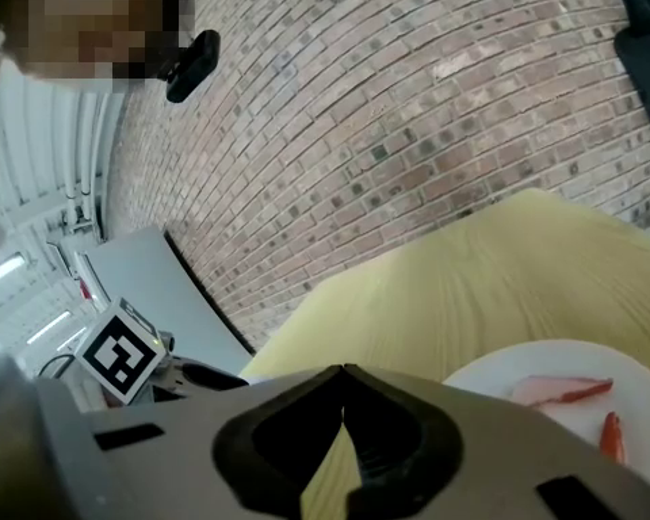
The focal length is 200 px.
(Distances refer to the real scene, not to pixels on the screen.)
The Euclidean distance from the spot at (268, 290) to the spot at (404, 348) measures 943 mm.
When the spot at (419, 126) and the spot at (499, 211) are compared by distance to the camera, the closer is the spot at (499, 211).
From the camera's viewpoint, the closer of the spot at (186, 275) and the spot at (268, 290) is the spot at (268, 290).
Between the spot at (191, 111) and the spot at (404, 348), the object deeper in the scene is the spot at (191, 111).
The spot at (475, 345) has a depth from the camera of 133 mm.
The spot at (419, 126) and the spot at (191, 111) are 1008 mm apart.
